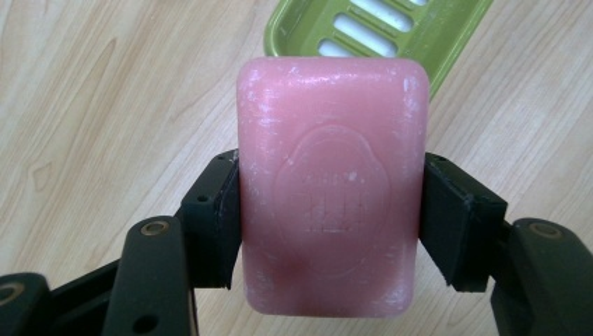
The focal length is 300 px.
Can you measure the pink soap bar at <332, 111> to the green soap dish at <418, 31>? I need it in m. Reply in plain English.
That's roughly 0.130 m.

How long is the pink soap bar at <332, 111> physically? I need it in m. Reply in plain English.
Around 0.067 m, longest side.

Can I get the width of the pink soap bar at <332, 111>? I need it in m. Reply in plain English.
Somewhere near 0.046 m.

Out of the pink soap bar at <332, 111> and the green soap dish at <418, 31>, which one is the farther away? Reply in plain English.
Looks like the green soap dish.

